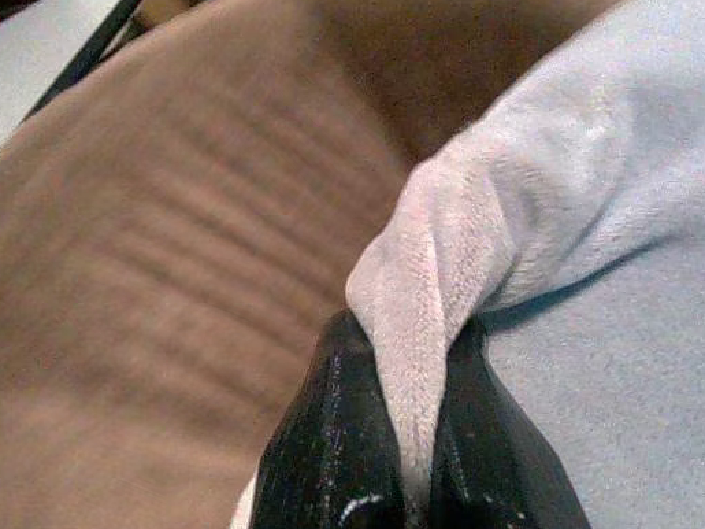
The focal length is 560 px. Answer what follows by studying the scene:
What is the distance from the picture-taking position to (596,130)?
0.327 ft

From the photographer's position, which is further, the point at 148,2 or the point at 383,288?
the point at 148,2

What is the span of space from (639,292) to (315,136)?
0.426 metres

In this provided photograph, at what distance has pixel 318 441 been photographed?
6.2 centimetres

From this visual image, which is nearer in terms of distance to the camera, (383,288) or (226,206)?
(383,288)

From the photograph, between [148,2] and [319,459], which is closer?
[319,459]

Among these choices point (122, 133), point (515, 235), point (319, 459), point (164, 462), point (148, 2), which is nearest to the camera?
point (319, 459)

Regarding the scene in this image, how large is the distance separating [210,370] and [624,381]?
347 mm

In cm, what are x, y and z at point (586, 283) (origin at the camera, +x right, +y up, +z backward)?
(4.3, -0.3, -10.2)

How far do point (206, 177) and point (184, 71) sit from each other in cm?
9.7

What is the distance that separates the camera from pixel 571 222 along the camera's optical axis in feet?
0.310

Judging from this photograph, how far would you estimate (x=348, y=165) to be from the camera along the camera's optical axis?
51.6cm

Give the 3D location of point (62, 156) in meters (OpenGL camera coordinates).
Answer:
(-0.220, 0.081, -0.422)

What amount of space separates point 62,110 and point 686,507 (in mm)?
491

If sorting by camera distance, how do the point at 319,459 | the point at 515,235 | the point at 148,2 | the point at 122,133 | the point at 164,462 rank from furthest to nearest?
the point at 148,2, the point at 122,133, the point at 164,462, the point at 515,235, the point at 319,459

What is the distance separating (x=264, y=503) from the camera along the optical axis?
6.0 cm

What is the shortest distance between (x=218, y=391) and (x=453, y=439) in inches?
14.11

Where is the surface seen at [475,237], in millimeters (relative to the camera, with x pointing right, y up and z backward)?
(18, 4, -81)

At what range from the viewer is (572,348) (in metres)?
0.096

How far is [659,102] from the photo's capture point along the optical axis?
0.344ft

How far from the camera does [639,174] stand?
0.340 feet

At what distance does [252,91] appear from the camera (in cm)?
47.8

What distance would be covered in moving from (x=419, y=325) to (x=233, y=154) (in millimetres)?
412
